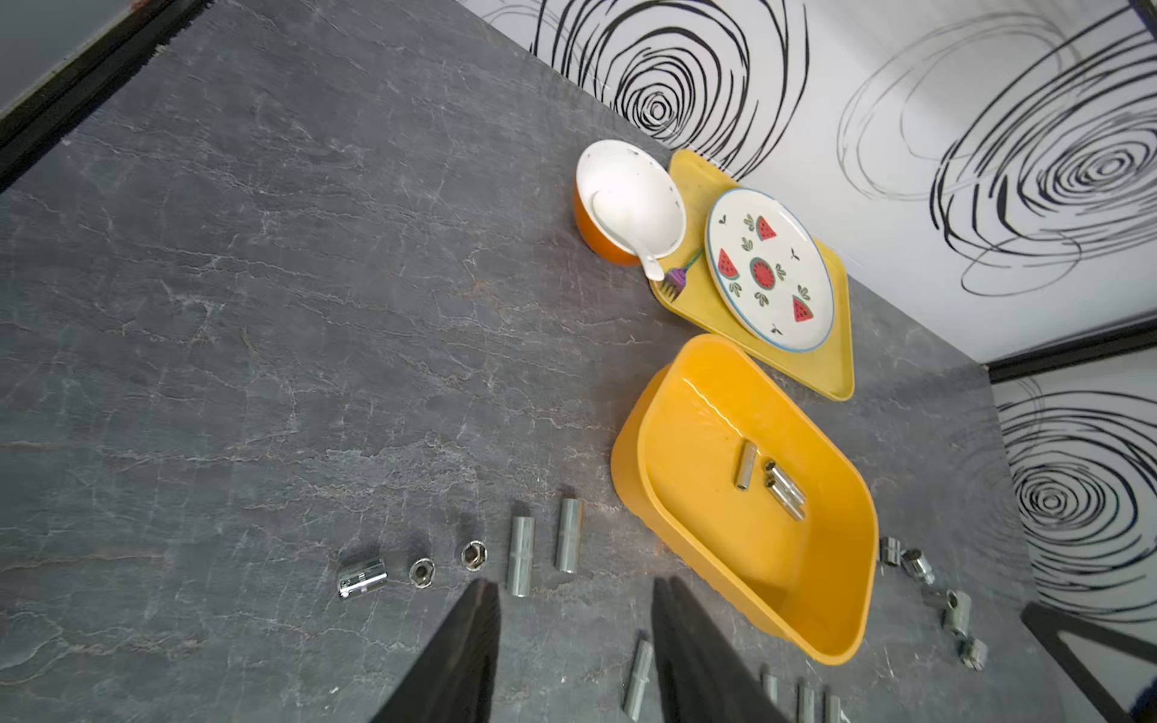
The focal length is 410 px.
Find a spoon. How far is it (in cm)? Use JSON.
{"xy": [652, 269], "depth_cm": 33.1}
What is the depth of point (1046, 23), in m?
0.377
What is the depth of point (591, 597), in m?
0.304
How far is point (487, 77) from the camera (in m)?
0.416
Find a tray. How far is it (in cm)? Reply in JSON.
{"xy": [821, 370], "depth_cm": 49.9}
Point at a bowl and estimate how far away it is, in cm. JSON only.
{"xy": [616, 172], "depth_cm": 40.1}
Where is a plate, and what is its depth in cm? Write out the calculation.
Location: (769, 272)
Edge pixels: (729, 191), (808, 350)
Size in pixels = √((808 − 729)² + (350 − 191)²) = 178 px
True size ≈ 20.5 cm
Distance = focal length × true size ÷ size in pixels = 410 × 20.5 ÷ 178 = 47.2 cm
